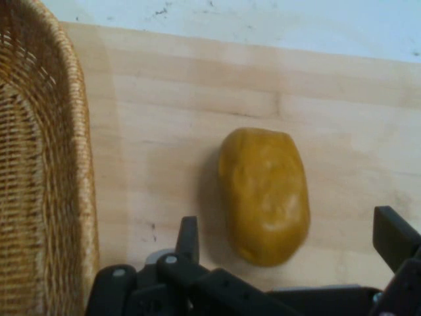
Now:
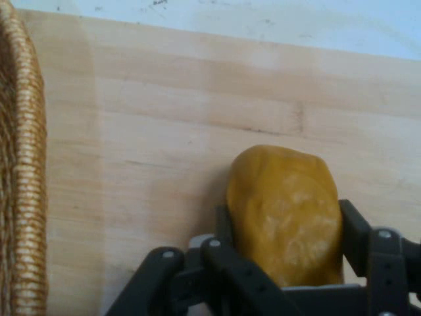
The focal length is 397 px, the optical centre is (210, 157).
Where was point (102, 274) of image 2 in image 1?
[128, 226]
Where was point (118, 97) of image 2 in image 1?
[131, 90]
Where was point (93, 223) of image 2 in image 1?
[118, 188]
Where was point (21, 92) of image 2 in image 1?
[72, 85]
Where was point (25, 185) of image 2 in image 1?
[81, 151]
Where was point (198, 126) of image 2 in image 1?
[196, 112]
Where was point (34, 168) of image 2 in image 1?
[86, 139]
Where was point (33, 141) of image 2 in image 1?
[84, 120]
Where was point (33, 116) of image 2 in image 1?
[82, 102]
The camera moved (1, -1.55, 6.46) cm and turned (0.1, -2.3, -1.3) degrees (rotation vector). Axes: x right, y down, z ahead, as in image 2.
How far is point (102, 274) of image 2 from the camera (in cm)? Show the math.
Same point in image 1: (128, 226)
Lens distortion: small
Without the rotation = (128, 226) rotated by (-0.1, 2.3, 1.3) degrees = (143, 225)
Shift in y = 225 - 274 = -49 px
Pixels from centre = 225 - 157 = 68 px
Depth = (focal length · move down - pixels from centre · move ahead) / shift = (397 · (-1.55) - 68 · 6.46) / (-49) = (-615.35 - 439.28) / (-49) = -1054.63 / (-49) = 21.5 cm
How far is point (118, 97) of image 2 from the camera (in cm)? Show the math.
Same point in image 1: (131, 90)
Lens distortion: small
Without the rotation = (131, 90) rotated by (-0.1, 2.3, 1.3) degrees = (149, 90)
Shift in x = 149 - 118 = 31 px
Pixels from centre = 149 - 210 = -61 px
Depth = (focal length · move right - pixels from centre · move ahead) / shift = (397 · 1 - (-61) · 6.46) / 31 = (397 - (-394.06)) / 31 = 791.06 / 31 = 25.5 cm
